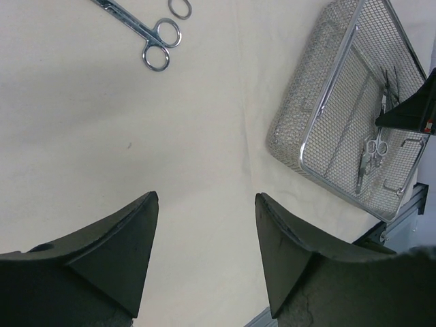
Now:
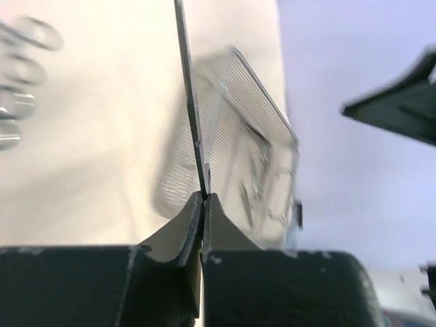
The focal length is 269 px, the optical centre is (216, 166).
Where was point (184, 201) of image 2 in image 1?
[294, 148]
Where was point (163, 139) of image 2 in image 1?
[283, 83]
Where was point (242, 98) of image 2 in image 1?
[375, 49]
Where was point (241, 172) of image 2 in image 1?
[358, 133]
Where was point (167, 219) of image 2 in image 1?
[276, 161]
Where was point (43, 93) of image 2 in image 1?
[192, 29]
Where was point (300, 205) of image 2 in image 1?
[426, 185]
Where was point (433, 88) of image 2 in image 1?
out of view
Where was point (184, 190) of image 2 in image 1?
[296, 137]
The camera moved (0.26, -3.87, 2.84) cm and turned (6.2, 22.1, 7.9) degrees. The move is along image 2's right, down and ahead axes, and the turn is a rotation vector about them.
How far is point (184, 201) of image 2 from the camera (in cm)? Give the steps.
In image 1: (294, 148)
Lens distortion: small
Corrected for the turn = (294, 148) rotated by (-6.2, -22.1, -7.9) degrees = (187, 174)
Parallax in y = 174 - 201 = -27 px
Pixels from centre = 174 - 166 = 8 px
Depth = (focal length * move down - pixels from centre * move ahead) / parallax = (269 * (-3.87) - 8 * 2.84) / (-27) = (-1041.03 - 22.72) / (-27) = -1063.75 / (-27) = 39.4 cm
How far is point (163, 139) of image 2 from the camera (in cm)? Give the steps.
In image 1: (283, 83)
Lens distortion: small
Corrected for the turn = (283, 83) rotated by (-6.2, -22.1, -7.9) degrees = (168, 114)
Parallax in y = 114 - 139 = -25 px
Pixels from centre = 114 - 166 = -52 px
Depth = (focal length * move down - pixels from centre * move ahead) / parallax = (269 * (-3.87) - (-52) * 2.84) / (-25) = (-1041.03 - (-147.68)) / (-25) = -893.35 / (-25) = 35.7 cm
